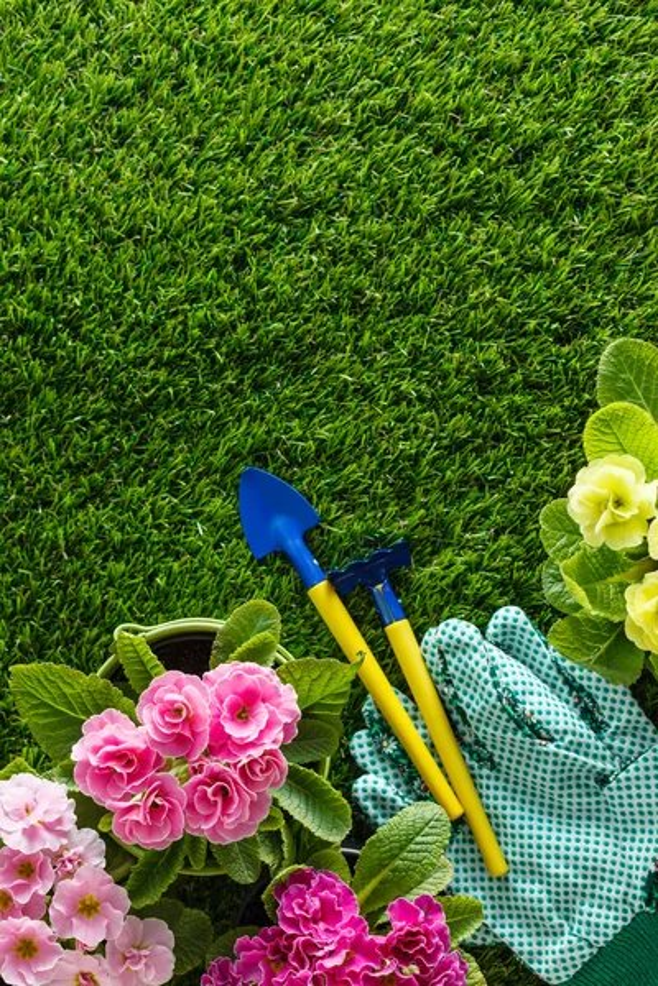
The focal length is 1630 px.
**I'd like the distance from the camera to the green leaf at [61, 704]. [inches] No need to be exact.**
33 in

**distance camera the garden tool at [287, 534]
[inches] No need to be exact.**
42 in

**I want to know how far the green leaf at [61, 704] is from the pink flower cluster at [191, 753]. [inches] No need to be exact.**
4 in

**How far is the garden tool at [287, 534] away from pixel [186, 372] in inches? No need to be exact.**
5 in

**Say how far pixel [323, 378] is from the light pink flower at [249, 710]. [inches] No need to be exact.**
15 in

